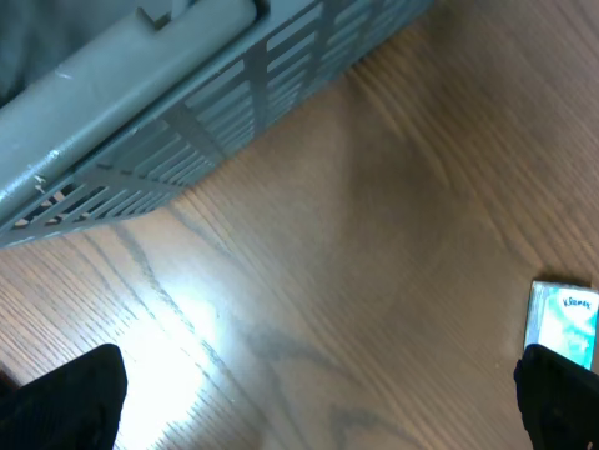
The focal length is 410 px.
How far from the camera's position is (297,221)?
14.03 inches

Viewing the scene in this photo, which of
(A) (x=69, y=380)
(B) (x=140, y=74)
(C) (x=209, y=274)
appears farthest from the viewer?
(C) (x=209, y=274)

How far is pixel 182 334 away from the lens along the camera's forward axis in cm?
35.0

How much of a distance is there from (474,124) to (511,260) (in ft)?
0.426

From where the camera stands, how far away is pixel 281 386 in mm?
353

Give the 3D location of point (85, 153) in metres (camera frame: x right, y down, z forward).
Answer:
(-0.063, -0.021, 0.122)

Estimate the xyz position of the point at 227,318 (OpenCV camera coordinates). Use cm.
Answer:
(-6.2, 8.0, 35.2)

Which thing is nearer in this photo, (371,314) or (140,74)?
(140,74)

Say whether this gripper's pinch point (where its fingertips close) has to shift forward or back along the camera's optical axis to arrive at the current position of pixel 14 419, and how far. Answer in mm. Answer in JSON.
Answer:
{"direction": "back", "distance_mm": 26}

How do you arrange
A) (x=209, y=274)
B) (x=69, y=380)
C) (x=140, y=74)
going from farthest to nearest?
(x=209, y=274), (x=140, y=74), (x=69, y=380)

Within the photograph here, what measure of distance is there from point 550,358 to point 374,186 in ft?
0.942

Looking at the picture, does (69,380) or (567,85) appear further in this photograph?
(567,85)

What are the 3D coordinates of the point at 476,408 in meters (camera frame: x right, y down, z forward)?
(0.161, 0.167, 0.359)

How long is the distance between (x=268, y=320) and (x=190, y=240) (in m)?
0.097

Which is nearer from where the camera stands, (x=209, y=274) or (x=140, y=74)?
(x=140, y=74)

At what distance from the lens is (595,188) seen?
36.9cm

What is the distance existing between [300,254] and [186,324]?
0.114m

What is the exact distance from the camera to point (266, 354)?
353 mm

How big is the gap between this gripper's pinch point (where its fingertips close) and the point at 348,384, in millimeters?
284

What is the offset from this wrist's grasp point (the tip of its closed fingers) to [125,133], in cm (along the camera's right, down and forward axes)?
(-5.8, -6.3, 3.3)

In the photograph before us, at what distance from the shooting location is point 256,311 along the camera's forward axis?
1.158 feet

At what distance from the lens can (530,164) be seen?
367mm

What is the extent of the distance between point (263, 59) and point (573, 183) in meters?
0.346

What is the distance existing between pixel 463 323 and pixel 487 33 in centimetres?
27.0

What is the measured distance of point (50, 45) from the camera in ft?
1.105

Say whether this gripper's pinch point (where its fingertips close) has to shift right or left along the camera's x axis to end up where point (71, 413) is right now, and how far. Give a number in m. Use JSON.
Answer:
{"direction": "left", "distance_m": 0.049}

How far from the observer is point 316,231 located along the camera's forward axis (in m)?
0.357
